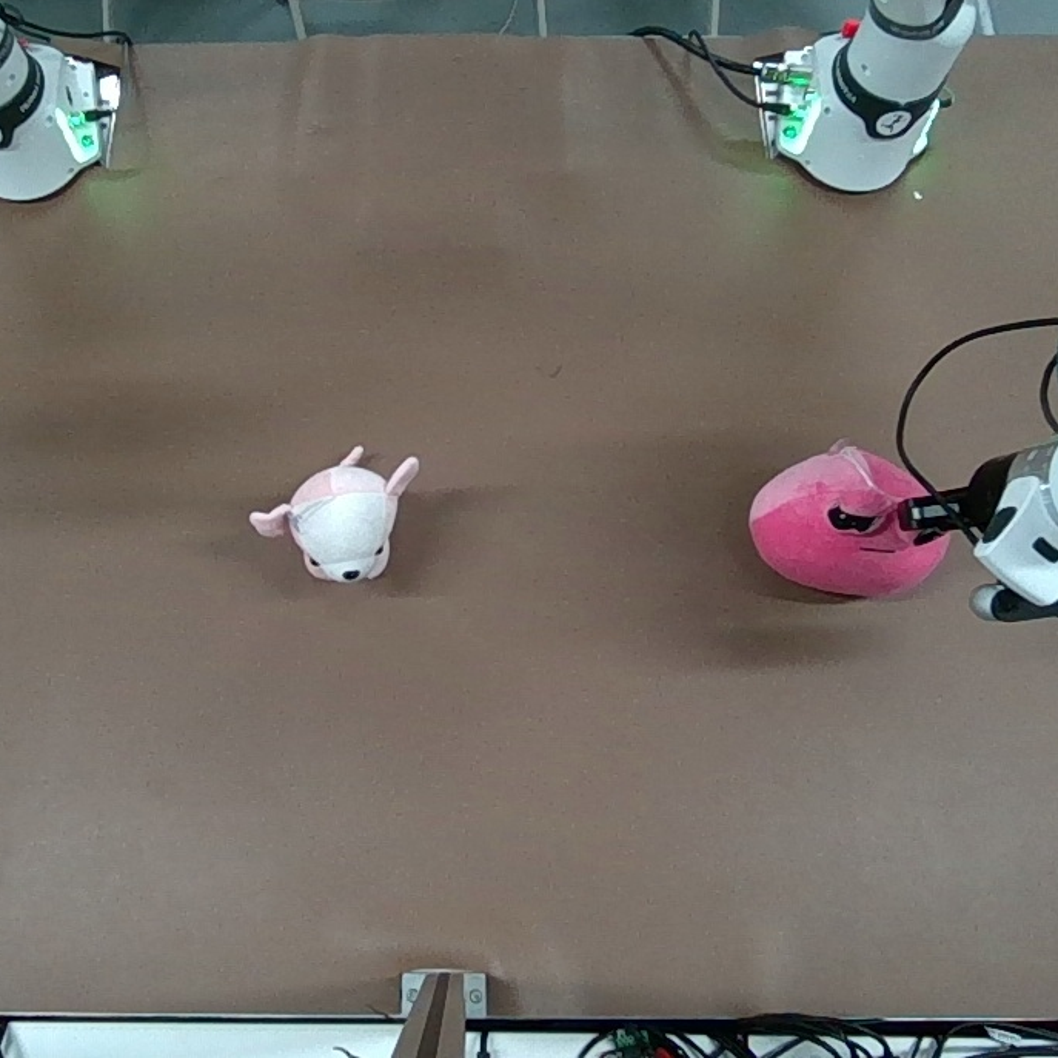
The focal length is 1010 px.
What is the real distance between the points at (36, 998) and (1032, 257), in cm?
138.3
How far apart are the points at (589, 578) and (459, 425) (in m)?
0.231
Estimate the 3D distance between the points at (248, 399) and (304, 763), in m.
0.425
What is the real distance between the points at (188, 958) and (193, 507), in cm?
46.7
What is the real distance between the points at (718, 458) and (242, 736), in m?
0.608
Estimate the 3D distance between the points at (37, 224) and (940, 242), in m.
1.126
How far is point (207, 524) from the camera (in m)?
1.139
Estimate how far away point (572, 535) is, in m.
1.123
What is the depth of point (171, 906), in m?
0.998
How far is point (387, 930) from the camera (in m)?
0.981
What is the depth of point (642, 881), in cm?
99.5
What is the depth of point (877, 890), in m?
0.988
